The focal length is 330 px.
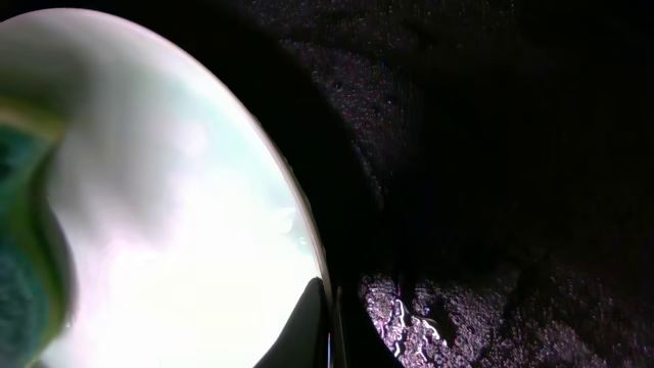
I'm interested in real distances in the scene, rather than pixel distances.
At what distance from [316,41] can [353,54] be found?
12 millimetres

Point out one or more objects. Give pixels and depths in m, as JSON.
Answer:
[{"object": "plate", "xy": [173, 204], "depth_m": 0.125}, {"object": "wet tray floor", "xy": [492, 204], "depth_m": 0.094}]

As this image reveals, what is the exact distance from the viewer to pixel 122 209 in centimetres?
13.3

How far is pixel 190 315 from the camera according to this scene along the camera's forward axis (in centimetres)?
12.6

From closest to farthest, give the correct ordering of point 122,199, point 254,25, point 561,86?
point 561,86, point 254,25, point 122,199

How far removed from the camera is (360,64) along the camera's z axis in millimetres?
99

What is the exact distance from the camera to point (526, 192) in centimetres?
9.1

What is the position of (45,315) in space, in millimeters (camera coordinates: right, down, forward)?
(-128, 61, 151)

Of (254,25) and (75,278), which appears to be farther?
(75,278)

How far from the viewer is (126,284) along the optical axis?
137 mm

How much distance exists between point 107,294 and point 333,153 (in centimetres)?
11.7

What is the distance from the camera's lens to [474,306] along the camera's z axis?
0.328 feet

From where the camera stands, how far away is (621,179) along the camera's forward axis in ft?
0.277

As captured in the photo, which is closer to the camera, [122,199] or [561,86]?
[561,86]

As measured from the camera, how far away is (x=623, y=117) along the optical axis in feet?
0.269

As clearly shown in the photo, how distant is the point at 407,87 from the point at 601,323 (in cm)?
8.5

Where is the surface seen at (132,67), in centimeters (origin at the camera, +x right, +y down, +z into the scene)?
(-7.0, -4.2, 11.9)

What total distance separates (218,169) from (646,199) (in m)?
0.124
